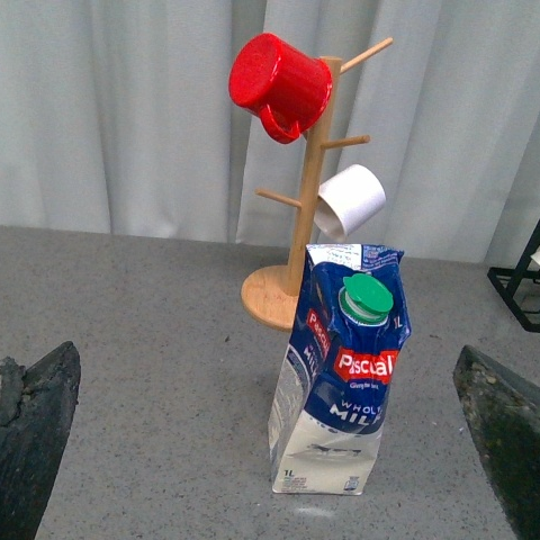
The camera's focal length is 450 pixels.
Scanning the photo from right to left, which object comes up first: the green cap at pixel (366, 298) or the red mug?
=> the green cap
Suppose the red mug got nudged directly away from the green cap at pixel (366, 298). Would it move to the right or left in the image?
=> left
If a loop walks image rows from top to bottom, which of the green cap at pixel (366, 298) or the cup does it hit first?
=> the cup
